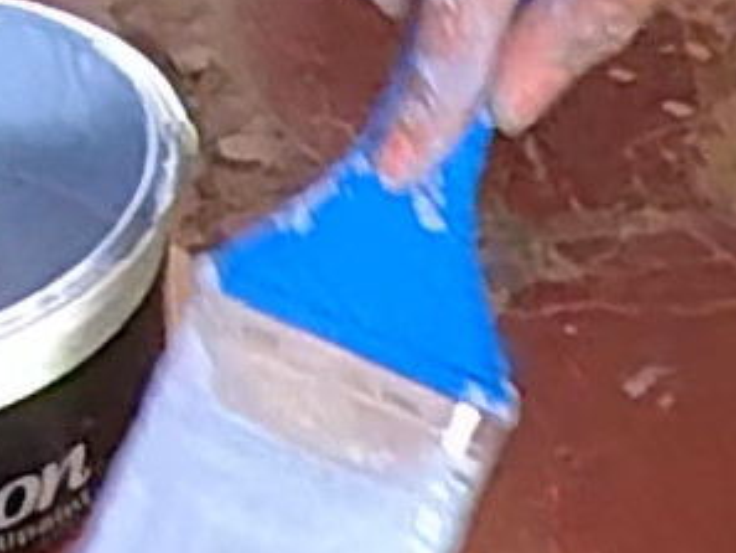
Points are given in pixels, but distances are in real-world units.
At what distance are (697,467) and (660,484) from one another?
2.0 centimetres

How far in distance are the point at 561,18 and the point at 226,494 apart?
11.7 cm

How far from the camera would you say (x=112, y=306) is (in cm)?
45.7

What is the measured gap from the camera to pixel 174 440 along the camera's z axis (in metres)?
0.353

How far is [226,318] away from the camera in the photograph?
35.4 centimetres

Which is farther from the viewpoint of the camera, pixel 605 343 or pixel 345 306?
pixel 605 343

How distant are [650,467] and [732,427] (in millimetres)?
45

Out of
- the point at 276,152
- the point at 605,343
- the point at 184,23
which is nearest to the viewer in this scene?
the point at 605,343

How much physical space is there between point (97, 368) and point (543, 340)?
30.3cm

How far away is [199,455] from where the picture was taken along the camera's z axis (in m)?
0.350

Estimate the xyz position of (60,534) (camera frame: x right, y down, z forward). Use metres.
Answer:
(-0.092, 0.077, 0.497)

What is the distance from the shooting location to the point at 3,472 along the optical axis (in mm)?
466

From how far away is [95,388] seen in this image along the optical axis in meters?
0.474

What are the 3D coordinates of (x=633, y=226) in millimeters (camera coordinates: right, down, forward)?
(123, -23, 797)

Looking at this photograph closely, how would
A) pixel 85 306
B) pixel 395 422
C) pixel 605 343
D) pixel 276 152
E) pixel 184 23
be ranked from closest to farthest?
pixel 395 422
pixel 85 306
pixel 605 343
pixel 276 152
pixel 184 23

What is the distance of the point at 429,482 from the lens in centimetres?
33.5

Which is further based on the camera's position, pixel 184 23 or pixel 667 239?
pixel 184 23

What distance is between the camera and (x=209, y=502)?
1.135ft

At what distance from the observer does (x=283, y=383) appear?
347mm

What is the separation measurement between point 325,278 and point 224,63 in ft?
1.859

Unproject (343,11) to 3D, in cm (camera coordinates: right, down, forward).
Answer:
(-1.4, -14.8, 93.6)

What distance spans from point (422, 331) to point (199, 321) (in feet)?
0.163

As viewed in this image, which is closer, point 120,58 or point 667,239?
point 120,58
